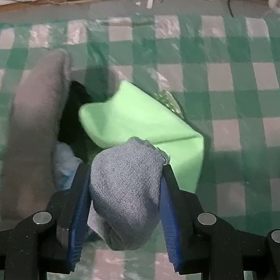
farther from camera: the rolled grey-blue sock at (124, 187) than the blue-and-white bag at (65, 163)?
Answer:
No
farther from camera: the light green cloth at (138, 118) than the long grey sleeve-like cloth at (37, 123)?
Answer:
Yes
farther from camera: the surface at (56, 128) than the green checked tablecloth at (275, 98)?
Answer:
No
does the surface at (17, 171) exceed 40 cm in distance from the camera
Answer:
No
